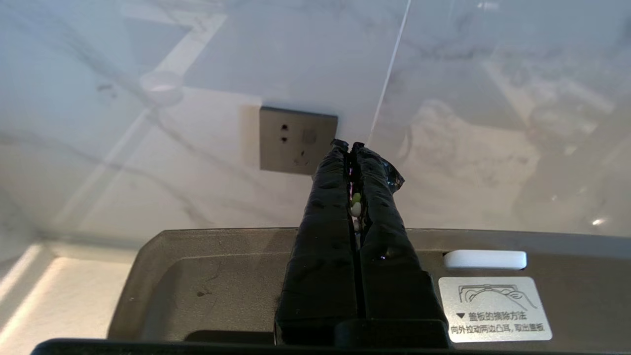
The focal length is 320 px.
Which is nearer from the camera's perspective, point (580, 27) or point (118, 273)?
point (580, 27)

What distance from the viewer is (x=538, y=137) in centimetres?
36.6

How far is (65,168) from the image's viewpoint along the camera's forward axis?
446 millimetres

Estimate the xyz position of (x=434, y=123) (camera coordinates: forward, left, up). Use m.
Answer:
(0.365, -0.137, 0.069)

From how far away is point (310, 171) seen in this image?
0.428 meters

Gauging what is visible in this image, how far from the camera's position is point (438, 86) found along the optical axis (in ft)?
1.098

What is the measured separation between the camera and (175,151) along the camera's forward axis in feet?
1.369

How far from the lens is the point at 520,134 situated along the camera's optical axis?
366 millimetres

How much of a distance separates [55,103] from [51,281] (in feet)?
1.091

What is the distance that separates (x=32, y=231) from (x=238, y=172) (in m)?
0.377

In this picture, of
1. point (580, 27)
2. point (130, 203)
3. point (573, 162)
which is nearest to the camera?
point (580, 27)

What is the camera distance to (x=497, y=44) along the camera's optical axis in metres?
0.300

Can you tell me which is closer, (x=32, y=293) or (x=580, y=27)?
(x=580, y=27)

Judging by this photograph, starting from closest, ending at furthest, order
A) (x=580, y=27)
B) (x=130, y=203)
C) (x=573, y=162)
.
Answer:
(x=580, y=27)
(x=573, y=162)
(x=130, y=203)

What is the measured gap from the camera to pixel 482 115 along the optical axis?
0.353 m

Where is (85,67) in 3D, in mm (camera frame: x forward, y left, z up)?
(342, 248, 125)

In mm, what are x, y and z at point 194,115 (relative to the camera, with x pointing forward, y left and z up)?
(378, 143, 80)

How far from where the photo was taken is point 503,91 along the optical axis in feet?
1.090

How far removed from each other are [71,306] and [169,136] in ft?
1.136

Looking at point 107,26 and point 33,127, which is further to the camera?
point 33,127

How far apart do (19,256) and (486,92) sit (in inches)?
27.49

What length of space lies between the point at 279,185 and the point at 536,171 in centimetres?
33.5

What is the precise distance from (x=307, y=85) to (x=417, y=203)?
0.237 metres
